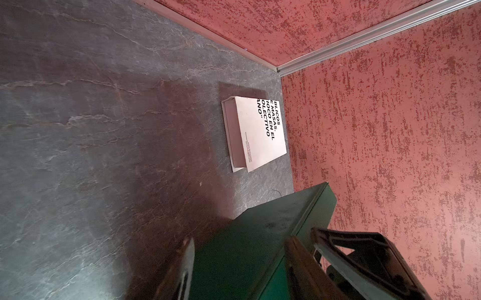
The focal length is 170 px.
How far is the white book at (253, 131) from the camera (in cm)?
37.9
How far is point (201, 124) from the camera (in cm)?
33.2
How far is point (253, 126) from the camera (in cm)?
40.2
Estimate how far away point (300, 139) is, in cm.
70.5
